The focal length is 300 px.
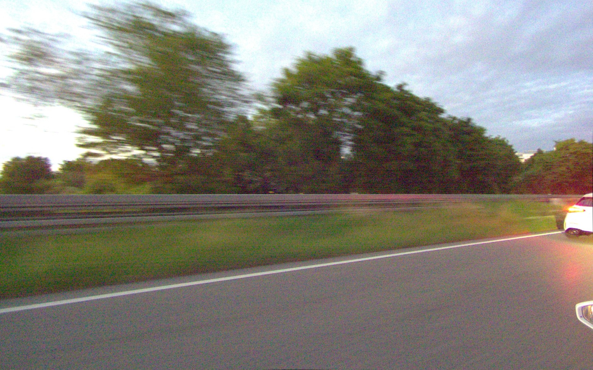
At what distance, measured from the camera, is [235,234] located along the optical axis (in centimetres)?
658

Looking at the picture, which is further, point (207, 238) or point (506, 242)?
point (506, 242)

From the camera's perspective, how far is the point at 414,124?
26.9 metres

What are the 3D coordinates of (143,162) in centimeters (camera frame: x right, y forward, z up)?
(-1128, 2209, 171)

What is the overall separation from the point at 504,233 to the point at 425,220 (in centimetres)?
247

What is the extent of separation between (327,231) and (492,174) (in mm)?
37821

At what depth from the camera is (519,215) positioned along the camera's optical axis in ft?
40.2

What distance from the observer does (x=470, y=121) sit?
3316 cm

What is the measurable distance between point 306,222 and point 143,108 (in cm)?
1109

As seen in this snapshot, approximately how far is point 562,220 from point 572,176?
55.1 metres

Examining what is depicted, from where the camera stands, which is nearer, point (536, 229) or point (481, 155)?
point (536, 229)

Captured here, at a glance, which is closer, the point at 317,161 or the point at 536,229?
the point at 536,229

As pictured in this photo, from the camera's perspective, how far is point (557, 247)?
782 cm

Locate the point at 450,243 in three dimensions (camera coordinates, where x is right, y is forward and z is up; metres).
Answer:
(3.93, 7.89, -1.40)

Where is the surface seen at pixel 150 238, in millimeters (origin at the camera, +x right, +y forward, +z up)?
(-2997, 6152, -991)

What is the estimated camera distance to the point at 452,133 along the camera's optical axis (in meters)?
32.8

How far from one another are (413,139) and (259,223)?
22671mm

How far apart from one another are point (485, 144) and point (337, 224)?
3068cm

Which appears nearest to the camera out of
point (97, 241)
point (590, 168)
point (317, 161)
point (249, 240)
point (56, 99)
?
point (97, 241)

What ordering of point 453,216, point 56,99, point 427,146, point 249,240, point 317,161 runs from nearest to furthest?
point 249,240
point 453,216
point 56,99
point 317,161
point 427,146

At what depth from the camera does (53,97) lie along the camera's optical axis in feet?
51.5

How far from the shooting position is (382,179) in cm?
2932

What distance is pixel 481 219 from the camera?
34.3 ft
